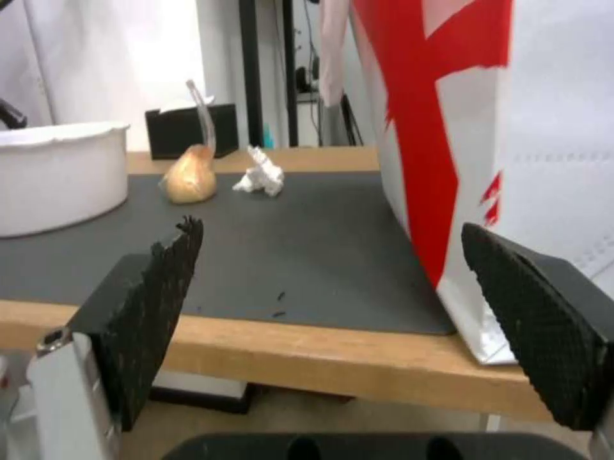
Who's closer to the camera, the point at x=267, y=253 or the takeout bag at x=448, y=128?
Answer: the takeout bag at x=448, y=128
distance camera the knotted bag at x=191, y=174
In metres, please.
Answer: 0.481 metres
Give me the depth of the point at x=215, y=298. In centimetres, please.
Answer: 27.9 centimetres
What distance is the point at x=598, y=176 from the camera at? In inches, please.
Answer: 6.8 inches
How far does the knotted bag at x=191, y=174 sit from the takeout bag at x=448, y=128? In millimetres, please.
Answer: 395 millimetres
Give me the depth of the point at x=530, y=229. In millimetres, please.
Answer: 180 millimetres
